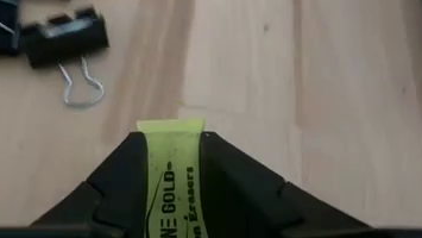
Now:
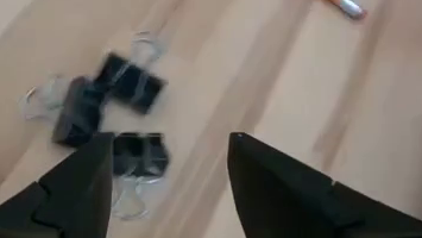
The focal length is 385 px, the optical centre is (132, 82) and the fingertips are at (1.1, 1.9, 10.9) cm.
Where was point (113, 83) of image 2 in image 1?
out of view
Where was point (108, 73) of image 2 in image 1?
out of view
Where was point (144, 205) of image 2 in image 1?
[99, 86]
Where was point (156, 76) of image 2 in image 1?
out of view
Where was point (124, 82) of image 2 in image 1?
out of view
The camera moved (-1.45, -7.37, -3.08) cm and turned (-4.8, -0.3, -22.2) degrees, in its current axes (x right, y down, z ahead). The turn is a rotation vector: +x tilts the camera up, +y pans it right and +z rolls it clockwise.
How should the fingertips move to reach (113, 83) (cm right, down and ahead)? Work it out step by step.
Match in image 1: out of view, so can't triangulate
Estimated depth ≈ 18.9 cm
Right of the camera = (x − centre x) × depth / focal length = (113 − 132) × 18.9 / 385 = -0.9 cm
Down from the camera = (y − centre y) × depth / focal length = (83 − 82) × 18.9 / 385 = 0.0 cm
From the fingertips = (right, down, depth) − fingertips = (-0.9, 0.0, 18.9) − (1.1, 1.9, 10.9) = (-2.0, -1.9, 8.0) cm
Between the fingers? no
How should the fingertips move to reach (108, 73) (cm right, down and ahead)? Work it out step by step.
Match in image 1: out of view, so can't triangulate
Estimated depth ≈ 18.9 cm
Right of the camera = (x − centre x) × depth / focal length = (108 − 132) × 18.9 / 385 = -1.2 cm
Down from the camera = (y − centre y) × depth / focal length = (73 − 82) × 18.9 / 385 = -0.4 cm
From the fingertips = (right, down, depth) − fingertips = (-1.2, -0.4, 18.9) − (1.1, 1.9, 10.9) = (-2.3, -2.3, 8.0) cm
Between the fingers? no
